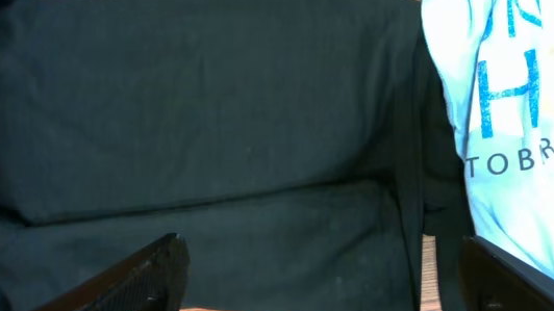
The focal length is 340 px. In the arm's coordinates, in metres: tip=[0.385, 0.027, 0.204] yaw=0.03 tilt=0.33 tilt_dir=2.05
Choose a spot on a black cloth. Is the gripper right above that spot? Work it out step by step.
Black cloth: at (219, 105)
Going straight down, the gripper lands at: (358, 139)
Error right in the image ~ -0.132 m
Error up in the image ~ 0.027 m
Image right, in the arm's axes = (cos(yaw), sin(yaw)) = (cos(0.03), sin(0.03)) = (1.000, 0.030)
Image up, in the arm's axes = (-sin(yaw), cos(yaw)) = (-0.030, 1.000)
Move = error right * image right + error up * image up = -0.132 * (1.000, 0.030) + 0.027 * (-0.030, 1.000) = (-0.133, 0.023) m
Goal = tip + move = (0.385, 0.027) + (-0.133, 0.023) = (0.252, 0.050) m
Length of the move = sqrt((-0.133)**2 + 0.023**2) = 0.135 m
Lined up (within 0.02 m)? 0.135 >= 0.02, so no
